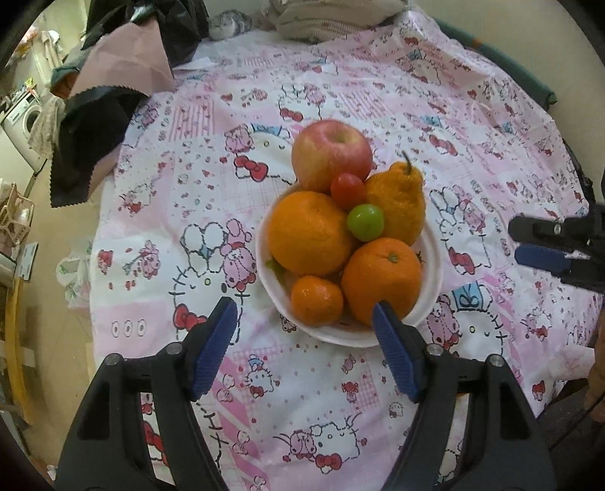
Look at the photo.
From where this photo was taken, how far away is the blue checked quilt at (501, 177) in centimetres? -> not in view
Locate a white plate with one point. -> (435, 261)
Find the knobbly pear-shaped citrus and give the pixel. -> (397, 204)
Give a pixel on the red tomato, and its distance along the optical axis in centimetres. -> (348, 189), 18 cm
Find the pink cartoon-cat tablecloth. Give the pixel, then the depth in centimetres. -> (340, 94), 40 cm
